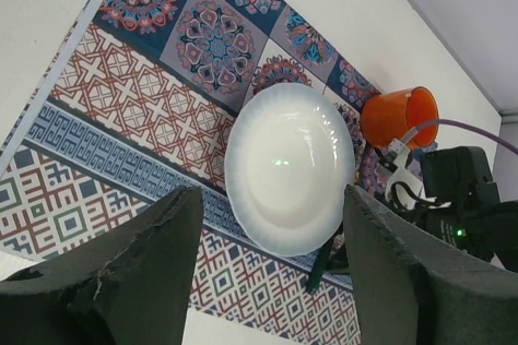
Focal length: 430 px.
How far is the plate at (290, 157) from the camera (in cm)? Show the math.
Real size ~ 20.5 cm
Opposite edges: (290, 83), (290, 254)
Size in pixels = 254 - 83 = 171 px
Distance = focal length * real size / size in pixels = 430 * 20.5 / 171 = 51.5 cm
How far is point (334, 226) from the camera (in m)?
0.56
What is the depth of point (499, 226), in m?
0.41
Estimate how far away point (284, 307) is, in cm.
55.0
